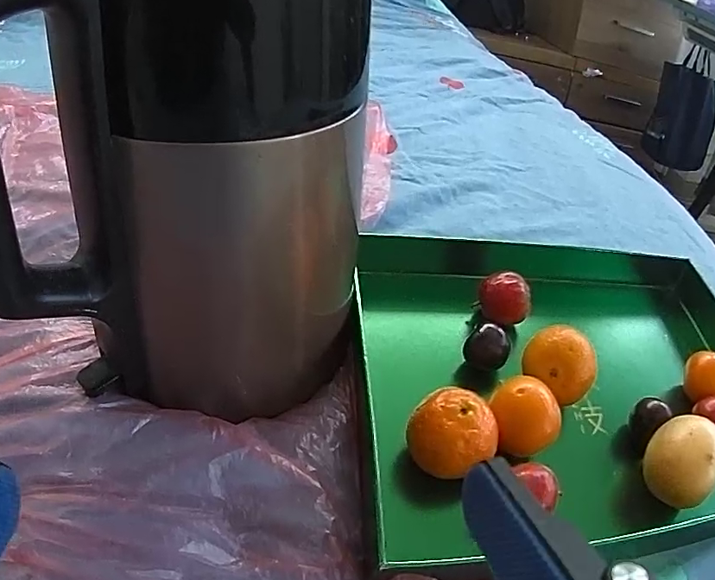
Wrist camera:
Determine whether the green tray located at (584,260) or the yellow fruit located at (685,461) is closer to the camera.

the yellow fruit

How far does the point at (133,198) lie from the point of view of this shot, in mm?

approximately 191mm

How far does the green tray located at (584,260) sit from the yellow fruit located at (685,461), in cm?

approximately 18.3cm

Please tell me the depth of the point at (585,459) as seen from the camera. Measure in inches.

approximately 10.8in

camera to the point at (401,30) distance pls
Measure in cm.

approximately 102.7cm

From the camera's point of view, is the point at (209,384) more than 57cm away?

nope

